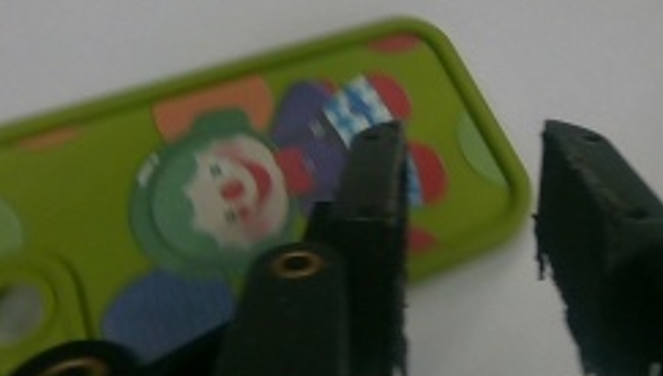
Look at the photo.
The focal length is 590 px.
### Quick one: depth of the green phone case near (184, 202)? No need to be exact.
15 cm

### depth from camera for pixel (462, 273)
No need to be exact.
16 cm

### Between the green phone case near (184, 202) and pixel (522, 36), what's the distance? No need to be exact.
12 cm

### Give the depth of pixel (484, 352) relative to the camera. No need to be exact.
15 cm

### What distance separates pixel (484, 352) from pixel (246, 47)? No need to be exact.
11 cm

### I want to know how far pixel (170, 374) is from the camera. No need to be exact.
7 cm

